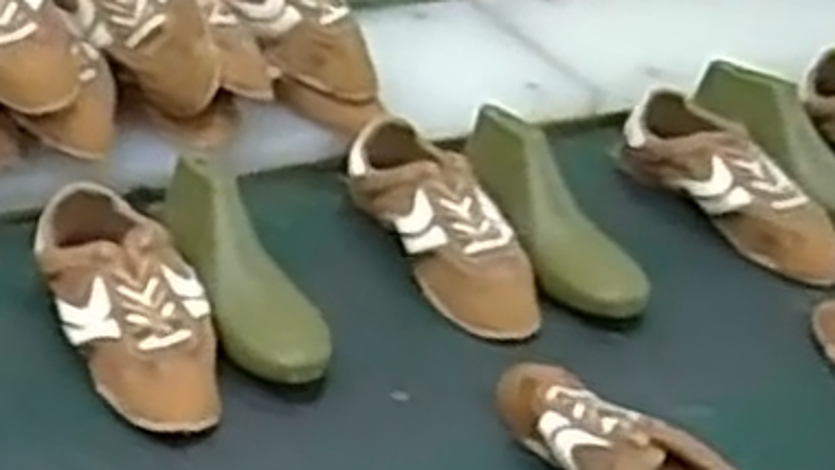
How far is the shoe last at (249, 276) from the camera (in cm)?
113.5
